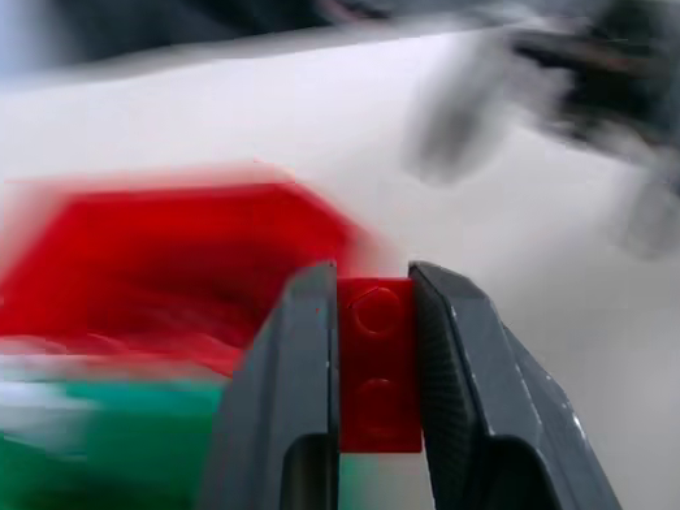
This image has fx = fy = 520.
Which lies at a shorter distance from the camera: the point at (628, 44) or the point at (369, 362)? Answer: point at (369, 362)
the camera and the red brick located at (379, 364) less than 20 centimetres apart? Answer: yes
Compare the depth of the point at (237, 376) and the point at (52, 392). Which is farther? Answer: point at (52, 392)
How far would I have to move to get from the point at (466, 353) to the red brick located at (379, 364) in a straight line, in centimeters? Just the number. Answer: 2.4
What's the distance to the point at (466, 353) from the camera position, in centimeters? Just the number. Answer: 6.6
